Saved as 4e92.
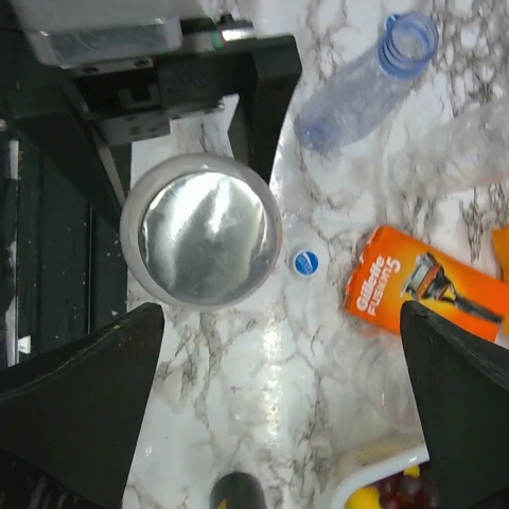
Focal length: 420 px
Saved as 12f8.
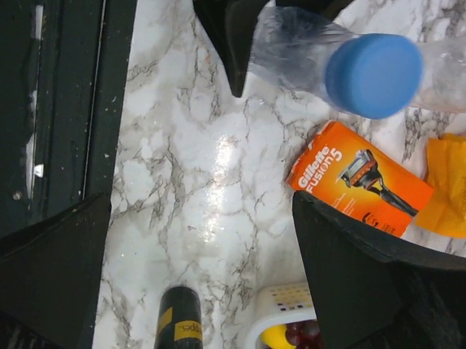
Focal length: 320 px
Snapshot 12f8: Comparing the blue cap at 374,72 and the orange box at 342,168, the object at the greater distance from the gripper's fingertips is the orange box.
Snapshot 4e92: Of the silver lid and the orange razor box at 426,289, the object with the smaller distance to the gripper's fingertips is the silver lid.
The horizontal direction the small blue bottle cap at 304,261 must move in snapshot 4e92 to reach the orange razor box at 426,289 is right.
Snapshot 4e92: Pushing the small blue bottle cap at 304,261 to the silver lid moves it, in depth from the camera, closer
